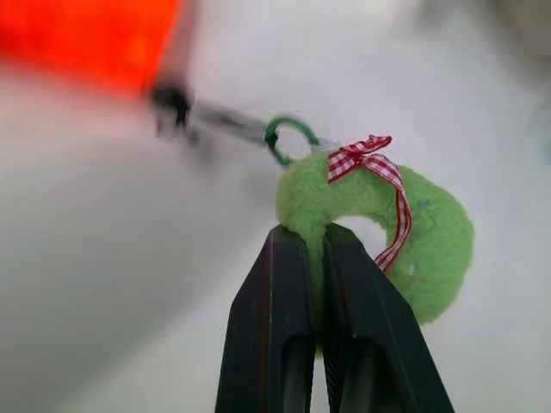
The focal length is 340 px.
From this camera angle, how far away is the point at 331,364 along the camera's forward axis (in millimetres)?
70

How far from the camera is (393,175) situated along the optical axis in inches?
3.73

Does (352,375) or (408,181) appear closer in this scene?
(352,375)

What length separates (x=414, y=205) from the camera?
9.4 centimetres

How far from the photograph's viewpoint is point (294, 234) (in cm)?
8.5

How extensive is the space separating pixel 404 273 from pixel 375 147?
37 millimetres

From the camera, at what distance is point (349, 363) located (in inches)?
2.47

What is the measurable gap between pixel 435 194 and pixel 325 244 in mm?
37

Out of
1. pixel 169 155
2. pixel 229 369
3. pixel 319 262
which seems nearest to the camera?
pixel 229 369

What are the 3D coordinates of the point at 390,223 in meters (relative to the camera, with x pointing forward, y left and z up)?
(0.096, -0.033, -0.005)

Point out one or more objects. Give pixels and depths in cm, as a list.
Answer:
- fuzzy green tag (405, 237): 9.0 cm

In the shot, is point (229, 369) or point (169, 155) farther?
point (169, 155)

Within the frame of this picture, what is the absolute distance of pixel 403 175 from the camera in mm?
98

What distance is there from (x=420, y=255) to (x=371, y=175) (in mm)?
26

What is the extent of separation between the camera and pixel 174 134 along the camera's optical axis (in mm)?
164

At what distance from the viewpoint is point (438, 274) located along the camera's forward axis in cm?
8.9

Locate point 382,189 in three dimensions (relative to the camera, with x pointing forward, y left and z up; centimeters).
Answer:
(9.8, -3.2, 0.5)

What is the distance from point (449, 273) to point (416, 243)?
0.039 feet
